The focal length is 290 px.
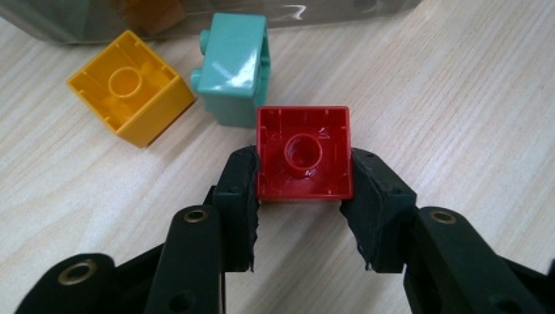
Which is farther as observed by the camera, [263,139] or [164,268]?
[263,139]

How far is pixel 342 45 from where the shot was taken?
13.2cm

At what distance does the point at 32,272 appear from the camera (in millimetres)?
112

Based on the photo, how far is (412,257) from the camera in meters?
0.069

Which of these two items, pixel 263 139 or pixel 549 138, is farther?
pixel 549 138

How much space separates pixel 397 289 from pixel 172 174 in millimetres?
100

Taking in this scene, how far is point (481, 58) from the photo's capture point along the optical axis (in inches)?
5.02

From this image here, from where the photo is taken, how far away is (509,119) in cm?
12.0

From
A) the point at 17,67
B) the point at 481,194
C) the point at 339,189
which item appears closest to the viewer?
the point at 339,189

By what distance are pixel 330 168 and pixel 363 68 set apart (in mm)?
61

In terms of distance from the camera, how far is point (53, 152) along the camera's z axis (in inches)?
4.90

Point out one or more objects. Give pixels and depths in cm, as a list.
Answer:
- yellow brick (131, 87): 11.3 cm
- teal brick (233, 69): 9.6 cm

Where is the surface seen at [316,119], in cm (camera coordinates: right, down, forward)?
(1.3, -1.2, 9.3)

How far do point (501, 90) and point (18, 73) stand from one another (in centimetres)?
22.3

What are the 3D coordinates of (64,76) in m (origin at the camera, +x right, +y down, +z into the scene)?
(-0.101, -0.039, 0.134)

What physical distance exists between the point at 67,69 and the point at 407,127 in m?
0.159

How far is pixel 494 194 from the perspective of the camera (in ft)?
0.369

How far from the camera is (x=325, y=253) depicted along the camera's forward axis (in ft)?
0.358
